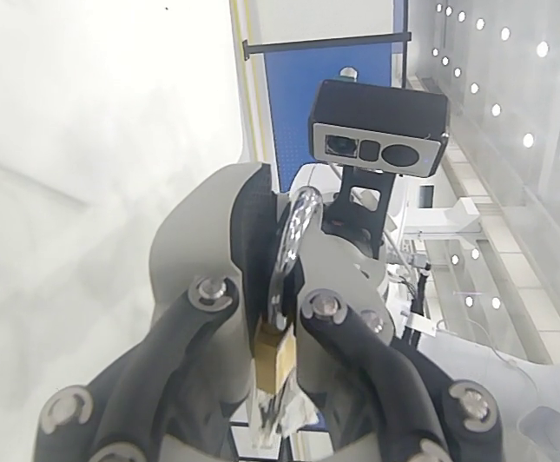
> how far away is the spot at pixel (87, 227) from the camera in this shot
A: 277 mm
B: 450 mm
A
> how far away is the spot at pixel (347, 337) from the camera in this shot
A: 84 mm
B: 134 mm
A
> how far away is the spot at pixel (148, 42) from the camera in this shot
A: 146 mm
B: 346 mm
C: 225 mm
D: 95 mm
B
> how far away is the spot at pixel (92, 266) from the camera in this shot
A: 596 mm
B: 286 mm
B
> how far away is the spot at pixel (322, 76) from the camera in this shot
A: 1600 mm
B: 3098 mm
B
